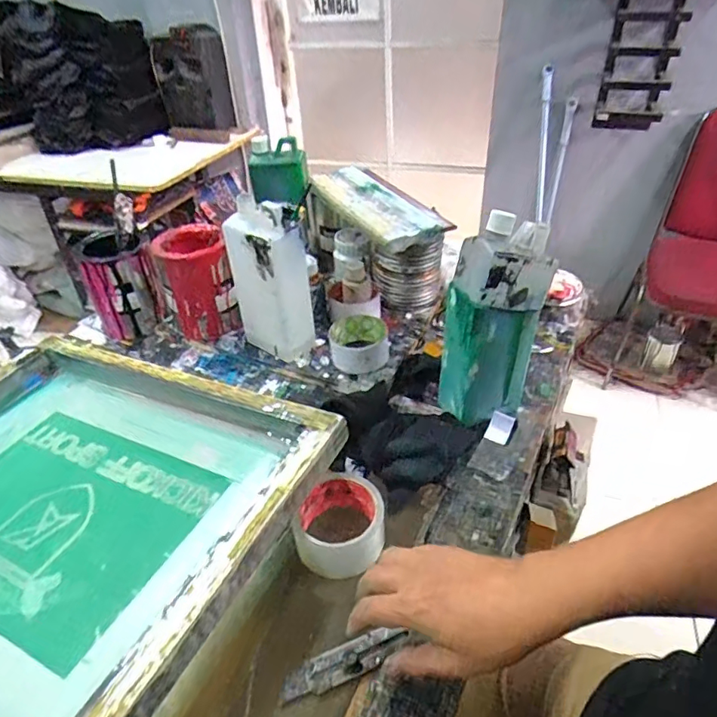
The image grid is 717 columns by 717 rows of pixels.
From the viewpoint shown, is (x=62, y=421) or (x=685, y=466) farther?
(x=685, y=466)

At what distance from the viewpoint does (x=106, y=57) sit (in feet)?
6.169

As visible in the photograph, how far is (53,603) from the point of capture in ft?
1.530

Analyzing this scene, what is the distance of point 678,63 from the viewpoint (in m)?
1.662

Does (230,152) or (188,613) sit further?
(230,152)

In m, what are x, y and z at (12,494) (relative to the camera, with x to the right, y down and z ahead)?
(-0.386, 0.152, 0.578)

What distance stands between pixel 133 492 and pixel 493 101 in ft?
5.809

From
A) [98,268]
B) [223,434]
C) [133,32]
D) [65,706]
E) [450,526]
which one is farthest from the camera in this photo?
[133,32]

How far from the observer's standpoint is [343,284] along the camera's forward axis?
78.5cm

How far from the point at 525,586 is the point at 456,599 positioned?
50 mm

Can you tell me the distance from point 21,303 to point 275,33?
1625mm

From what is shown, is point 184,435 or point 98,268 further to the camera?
point 98,268

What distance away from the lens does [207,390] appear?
63.1 centimetres

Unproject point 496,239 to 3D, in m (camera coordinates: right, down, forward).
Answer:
(0.141, -0.122, 0.532)

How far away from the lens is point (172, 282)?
2.458ft

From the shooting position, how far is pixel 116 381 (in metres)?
0.733

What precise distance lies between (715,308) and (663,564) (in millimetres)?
1697

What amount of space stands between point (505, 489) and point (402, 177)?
2121 millimetres

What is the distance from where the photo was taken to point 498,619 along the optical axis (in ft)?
1.184

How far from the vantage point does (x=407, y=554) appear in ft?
1.395

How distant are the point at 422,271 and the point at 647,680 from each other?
0.567 metres

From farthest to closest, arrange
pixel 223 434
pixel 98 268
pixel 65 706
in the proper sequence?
pixel 98 268 → pixel 223 434 → pixel 65 706

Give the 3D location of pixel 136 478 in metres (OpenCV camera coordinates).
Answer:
(-0.247, 0.134, 0.578)
